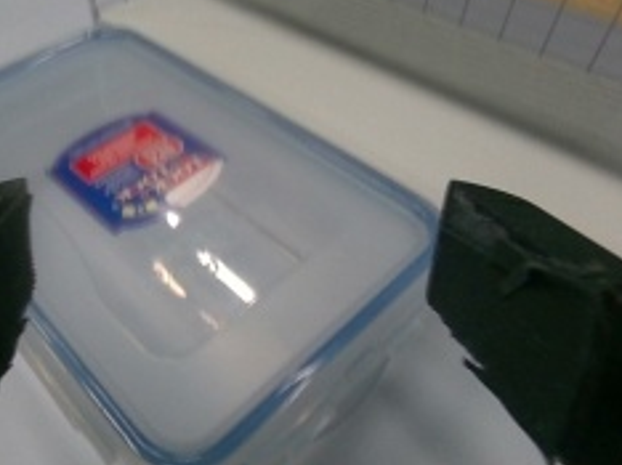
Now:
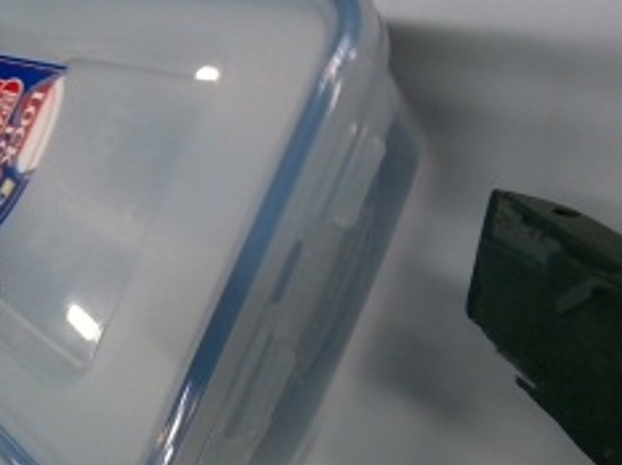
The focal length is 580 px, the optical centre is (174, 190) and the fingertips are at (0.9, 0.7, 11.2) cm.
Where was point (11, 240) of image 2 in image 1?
[145, 245]
